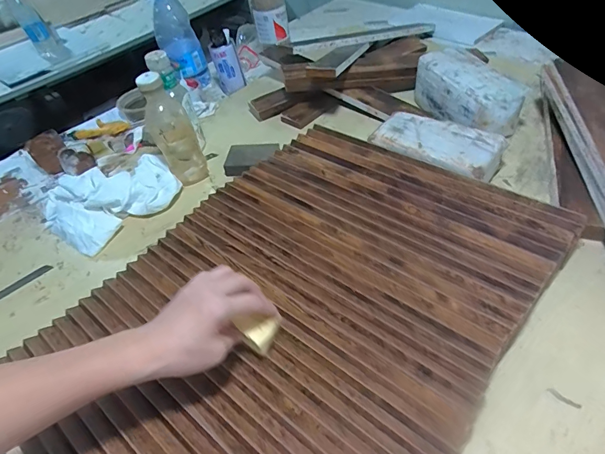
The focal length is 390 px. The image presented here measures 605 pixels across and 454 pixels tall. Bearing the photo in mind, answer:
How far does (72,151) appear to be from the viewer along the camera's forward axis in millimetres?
824

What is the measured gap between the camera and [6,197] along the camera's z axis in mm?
823

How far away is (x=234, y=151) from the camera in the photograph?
0.771 meters

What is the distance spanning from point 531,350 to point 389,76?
2.072 ft

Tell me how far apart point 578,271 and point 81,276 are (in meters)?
0.740

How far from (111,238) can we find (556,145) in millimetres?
770

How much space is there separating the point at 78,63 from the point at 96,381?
4.129 ft

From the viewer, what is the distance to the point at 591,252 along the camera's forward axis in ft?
1.819

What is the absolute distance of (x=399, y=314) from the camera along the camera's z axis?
0.460m

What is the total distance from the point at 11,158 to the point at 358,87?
80.0 cm

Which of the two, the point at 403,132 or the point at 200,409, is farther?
the point at 403,132

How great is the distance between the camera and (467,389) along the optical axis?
0.394 meters

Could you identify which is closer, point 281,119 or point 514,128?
point 514,128

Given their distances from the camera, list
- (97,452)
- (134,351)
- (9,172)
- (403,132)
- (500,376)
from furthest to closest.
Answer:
(9,172) → (403,132) → (500,376) → (97,452) → (134,351)

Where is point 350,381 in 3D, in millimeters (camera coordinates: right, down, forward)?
(51, 163, 415)

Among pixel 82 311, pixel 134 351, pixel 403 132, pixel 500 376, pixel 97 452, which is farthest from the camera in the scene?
pixel 403 132

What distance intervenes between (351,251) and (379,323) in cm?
11.2

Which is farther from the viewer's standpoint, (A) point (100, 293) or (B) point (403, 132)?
(B) point (403, 132)

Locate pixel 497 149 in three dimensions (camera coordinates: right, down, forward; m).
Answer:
(0.315, -0.125, 0.638)

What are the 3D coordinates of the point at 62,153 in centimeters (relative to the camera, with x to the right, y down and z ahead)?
(-49.3, -15.1, 81.0)

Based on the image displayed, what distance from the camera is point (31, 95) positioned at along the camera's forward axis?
1.204 m

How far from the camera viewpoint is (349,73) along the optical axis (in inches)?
33.70

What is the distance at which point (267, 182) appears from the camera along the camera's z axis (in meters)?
0.651
